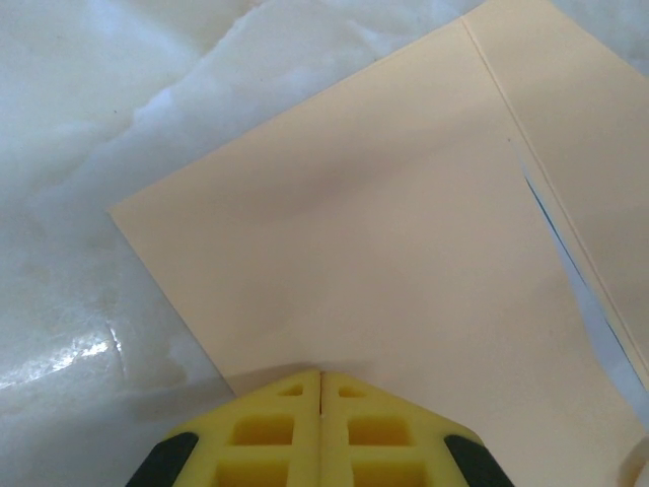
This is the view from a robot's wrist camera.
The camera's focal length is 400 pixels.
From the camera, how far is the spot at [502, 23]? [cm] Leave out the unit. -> 12.0
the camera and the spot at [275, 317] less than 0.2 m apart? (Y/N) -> Y
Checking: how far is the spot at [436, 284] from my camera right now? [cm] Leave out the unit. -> 10.6
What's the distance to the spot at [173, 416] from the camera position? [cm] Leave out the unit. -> 8.6
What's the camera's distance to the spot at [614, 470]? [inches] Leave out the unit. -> 4.8
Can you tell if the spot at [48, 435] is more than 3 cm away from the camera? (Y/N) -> Y
